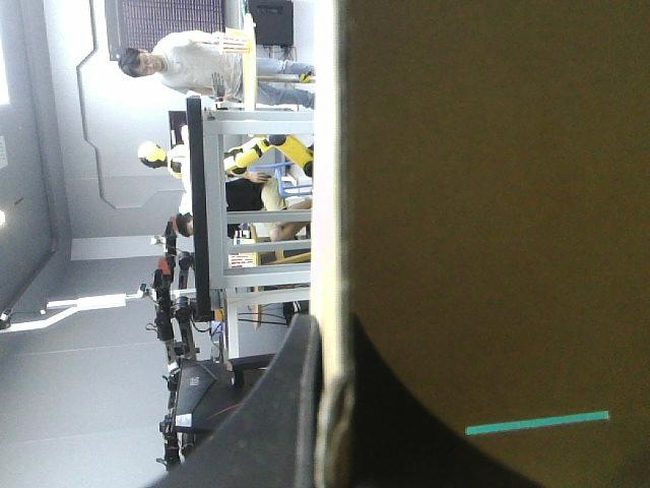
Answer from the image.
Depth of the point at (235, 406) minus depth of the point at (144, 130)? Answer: Roughly -3.4 m.
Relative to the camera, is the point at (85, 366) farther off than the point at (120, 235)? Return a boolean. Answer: false
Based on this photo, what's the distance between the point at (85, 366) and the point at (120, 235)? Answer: About 1.8 m, straight-line.
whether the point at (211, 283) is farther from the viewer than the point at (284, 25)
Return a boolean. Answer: false
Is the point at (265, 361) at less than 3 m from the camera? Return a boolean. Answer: true
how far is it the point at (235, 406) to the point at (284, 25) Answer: Close to 3.3 m.
